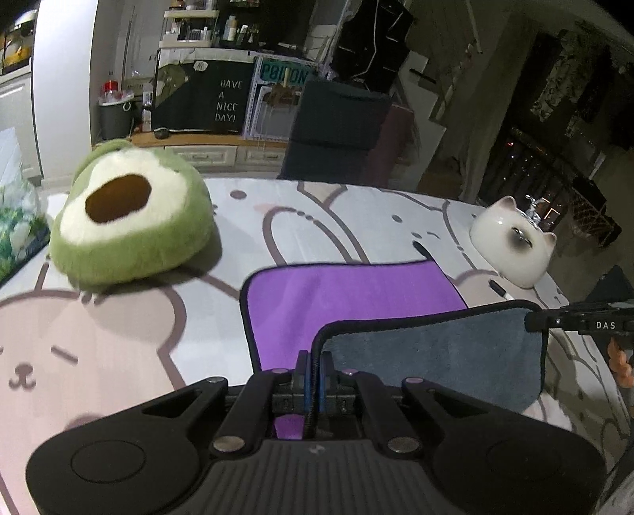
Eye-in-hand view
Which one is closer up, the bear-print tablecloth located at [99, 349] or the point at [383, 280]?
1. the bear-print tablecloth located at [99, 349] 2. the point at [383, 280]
1
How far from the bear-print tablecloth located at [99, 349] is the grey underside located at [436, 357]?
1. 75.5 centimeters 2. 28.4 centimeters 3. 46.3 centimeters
2
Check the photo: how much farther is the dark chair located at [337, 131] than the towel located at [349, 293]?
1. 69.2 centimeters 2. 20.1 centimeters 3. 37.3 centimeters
1
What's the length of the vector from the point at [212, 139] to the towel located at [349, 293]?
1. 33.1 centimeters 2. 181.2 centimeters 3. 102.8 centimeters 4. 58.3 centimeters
2
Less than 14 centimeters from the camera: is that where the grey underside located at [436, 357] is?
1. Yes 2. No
2
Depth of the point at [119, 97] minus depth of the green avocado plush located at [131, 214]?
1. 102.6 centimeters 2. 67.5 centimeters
1
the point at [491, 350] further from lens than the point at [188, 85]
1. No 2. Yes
1
